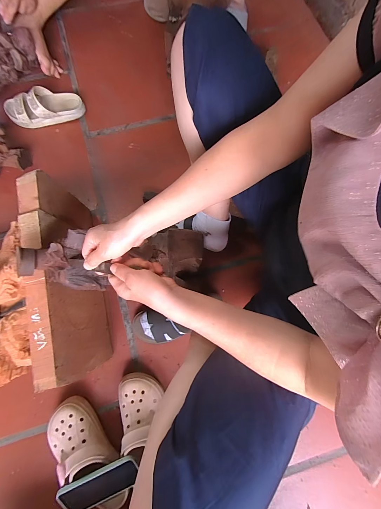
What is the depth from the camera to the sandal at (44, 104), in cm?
70.7
